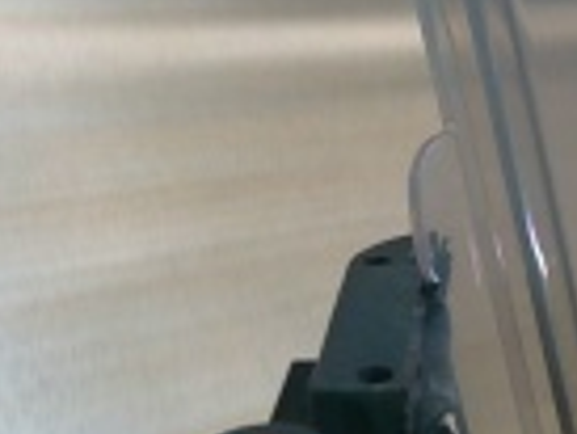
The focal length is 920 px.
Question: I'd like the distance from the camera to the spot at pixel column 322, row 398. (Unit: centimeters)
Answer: 7.4 cm

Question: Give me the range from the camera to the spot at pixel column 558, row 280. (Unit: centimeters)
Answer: 8.8 cm

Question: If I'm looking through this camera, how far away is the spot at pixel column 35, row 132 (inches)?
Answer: 6.3 in

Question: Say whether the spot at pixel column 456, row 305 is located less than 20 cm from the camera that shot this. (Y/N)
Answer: Y

